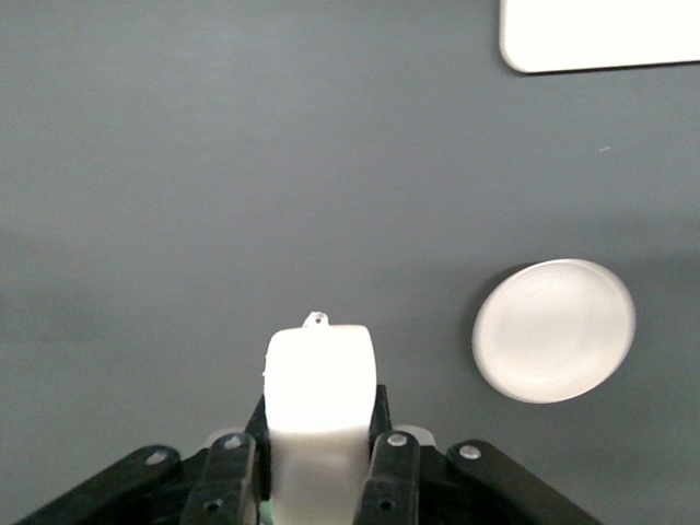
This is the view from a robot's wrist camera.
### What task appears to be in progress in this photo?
A gripper appears to be holding and moving a white object above a grey surface.

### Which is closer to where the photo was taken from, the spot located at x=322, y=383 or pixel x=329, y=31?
The spot located at x=322, y=383

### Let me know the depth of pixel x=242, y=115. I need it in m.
0.496 metres

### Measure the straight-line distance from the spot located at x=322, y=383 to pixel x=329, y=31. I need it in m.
0.454 metres

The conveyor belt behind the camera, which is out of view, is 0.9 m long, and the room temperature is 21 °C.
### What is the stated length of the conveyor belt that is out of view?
The stated length of the conveyor belt is 0.9 m.

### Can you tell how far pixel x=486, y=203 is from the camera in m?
0.521 metres

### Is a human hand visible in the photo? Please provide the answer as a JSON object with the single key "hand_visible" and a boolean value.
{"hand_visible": false}

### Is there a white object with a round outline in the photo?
Yes, there is.

